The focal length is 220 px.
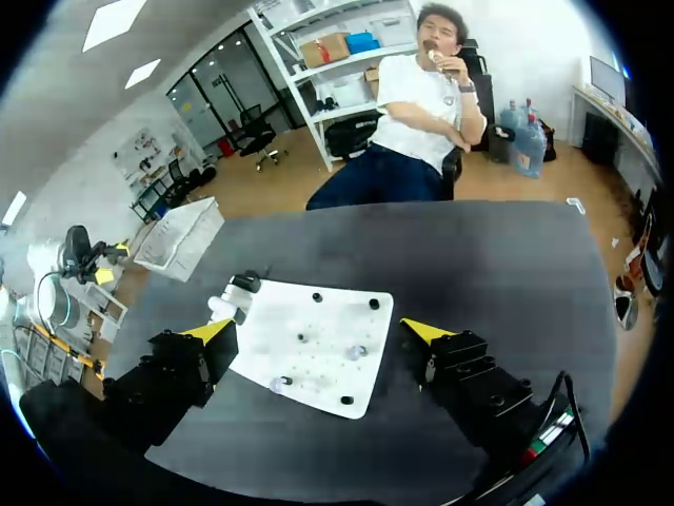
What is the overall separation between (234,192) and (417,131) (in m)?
2.49

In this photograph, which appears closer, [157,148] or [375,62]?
[375,62]

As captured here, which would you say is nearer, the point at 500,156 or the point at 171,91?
the point at 500,156

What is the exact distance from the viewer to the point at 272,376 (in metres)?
0.25

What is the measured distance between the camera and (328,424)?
0.628 feet

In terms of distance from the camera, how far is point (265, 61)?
101.69 inches

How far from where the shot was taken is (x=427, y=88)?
654mm

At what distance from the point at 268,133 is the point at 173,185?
5.689 feet

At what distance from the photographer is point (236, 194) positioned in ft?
8.56

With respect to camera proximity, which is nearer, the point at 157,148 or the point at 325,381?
the point at 325,381

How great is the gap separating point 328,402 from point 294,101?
12.944ft

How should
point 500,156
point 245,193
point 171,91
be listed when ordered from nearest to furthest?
point 500,156, point 245,193, point 171,91

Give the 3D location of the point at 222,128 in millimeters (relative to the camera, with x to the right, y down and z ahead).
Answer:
(-1989, -2294, 3594)

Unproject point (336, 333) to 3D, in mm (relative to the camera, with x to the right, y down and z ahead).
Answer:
(15, 109, 261)

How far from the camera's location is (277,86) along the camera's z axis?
2.95 meters

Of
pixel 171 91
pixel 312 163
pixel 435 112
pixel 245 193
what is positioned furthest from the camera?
pixel 171 91

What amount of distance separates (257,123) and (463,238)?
2.90 m

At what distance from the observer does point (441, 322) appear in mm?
224

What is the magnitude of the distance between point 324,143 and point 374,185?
1.28 meters

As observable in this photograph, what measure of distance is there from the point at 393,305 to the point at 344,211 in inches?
8.47

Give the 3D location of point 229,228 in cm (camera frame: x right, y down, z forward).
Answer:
(-25.6, -4.7, 56.0)

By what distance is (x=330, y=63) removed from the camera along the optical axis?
118.2 cm

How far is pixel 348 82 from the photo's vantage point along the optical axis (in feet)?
4.40
